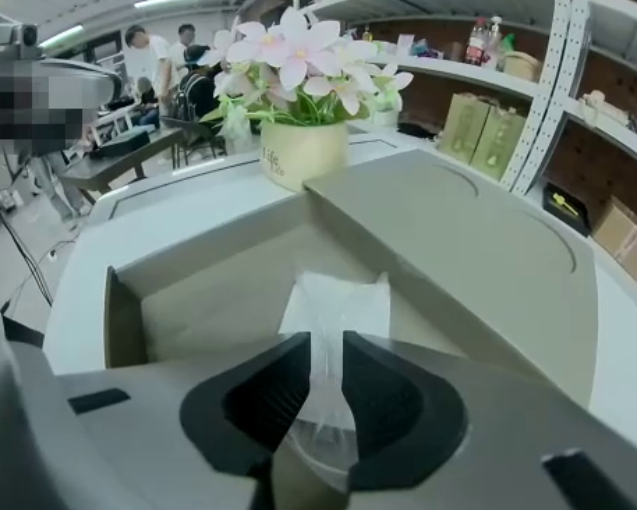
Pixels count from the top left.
How far apart are pixel column 272, row 223 and the open box located at column 193, row 280 in real space, point to point?
7.8 cm

How far apart are pixel column 286, row 141 and pixel column 248, row 238 in real space, point to point?
11.9 cm

How far apart are pixel column 351, row 202 and pixel column 506, row 257 in real space, point to point?
11.5 cm

